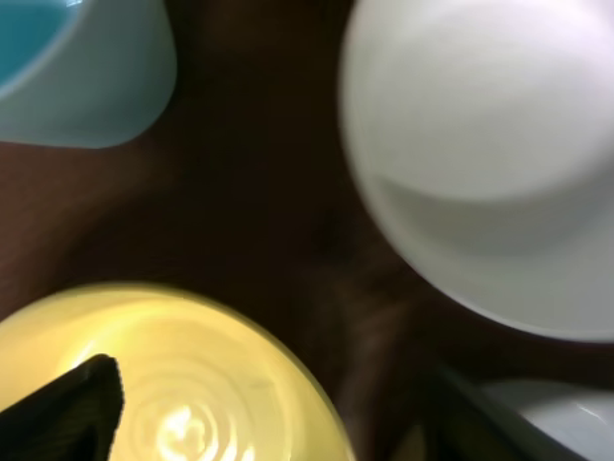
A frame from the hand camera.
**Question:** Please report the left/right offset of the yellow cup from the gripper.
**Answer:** 1.3 cm left.

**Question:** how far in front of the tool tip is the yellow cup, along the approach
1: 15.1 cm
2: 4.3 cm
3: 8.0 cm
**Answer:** 2: 4.3 cm

